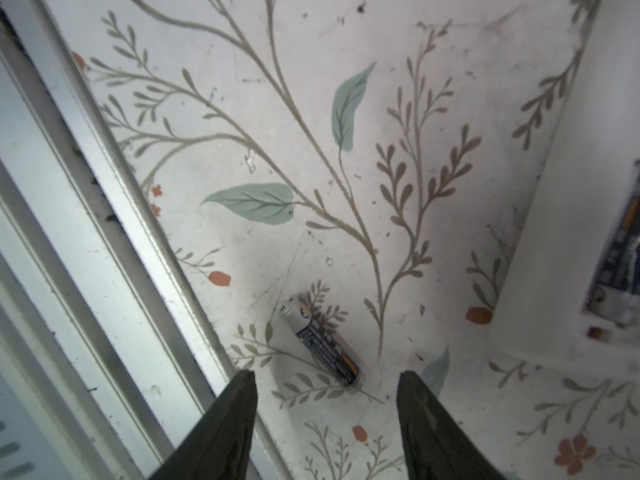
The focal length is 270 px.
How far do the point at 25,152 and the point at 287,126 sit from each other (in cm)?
9.8

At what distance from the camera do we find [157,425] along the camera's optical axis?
124 mm

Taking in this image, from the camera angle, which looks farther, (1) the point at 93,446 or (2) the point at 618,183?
(1) the point at 93,446

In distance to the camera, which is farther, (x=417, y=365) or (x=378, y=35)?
(x=417, y=365)

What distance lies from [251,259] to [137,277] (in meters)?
0.047

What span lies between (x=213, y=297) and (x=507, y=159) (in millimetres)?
122

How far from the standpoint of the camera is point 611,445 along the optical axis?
115 millimetres

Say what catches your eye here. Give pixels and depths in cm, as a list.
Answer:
- metal edge rail [91, 207]: 10.5 cm
- loose battery [322, 345]: 11.0 cm

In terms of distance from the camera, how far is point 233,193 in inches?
3.99

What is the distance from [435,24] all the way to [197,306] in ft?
0.430

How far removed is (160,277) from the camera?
109 millimetres

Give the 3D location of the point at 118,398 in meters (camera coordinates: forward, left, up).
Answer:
(0.121, 0.088, -0.064)

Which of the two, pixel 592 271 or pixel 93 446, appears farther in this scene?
pixel 93 446

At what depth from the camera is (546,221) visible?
0.279ft

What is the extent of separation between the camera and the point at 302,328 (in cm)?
11.1

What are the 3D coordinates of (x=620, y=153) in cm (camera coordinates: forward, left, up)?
(7.4, -8.7, 2.3)

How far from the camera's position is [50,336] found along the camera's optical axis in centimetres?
11.6

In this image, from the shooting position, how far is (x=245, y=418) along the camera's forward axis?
0.085m
